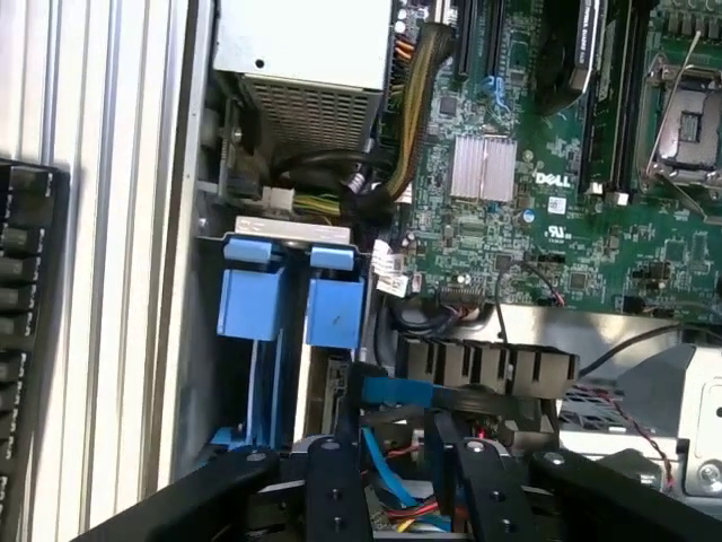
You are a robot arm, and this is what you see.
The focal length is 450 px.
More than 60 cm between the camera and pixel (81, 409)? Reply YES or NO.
NO.
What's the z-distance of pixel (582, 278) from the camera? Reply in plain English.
The distance from the camera to pixel (582, 278) is 32.8 cm.
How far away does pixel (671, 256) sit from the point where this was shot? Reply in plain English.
From the viewpoint of this photo, pixel (671, 256) is 33.3 cm away.
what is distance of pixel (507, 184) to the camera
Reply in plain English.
Relative to the camera, pixel (507, 184) sits at a depth of 30.8 cm.
